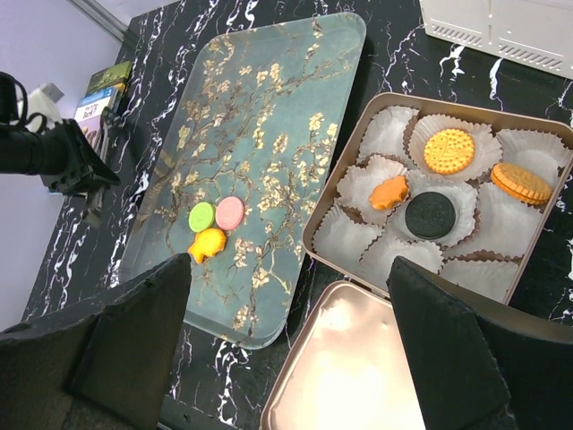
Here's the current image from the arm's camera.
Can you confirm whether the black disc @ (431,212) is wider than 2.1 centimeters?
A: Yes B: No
A
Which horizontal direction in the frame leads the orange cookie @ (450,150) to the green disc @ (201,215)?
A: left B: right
A
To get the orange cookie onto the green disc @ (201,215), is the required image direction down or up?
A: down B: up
A
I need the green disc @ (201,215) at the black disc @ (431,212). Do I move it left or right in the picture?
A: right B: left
A
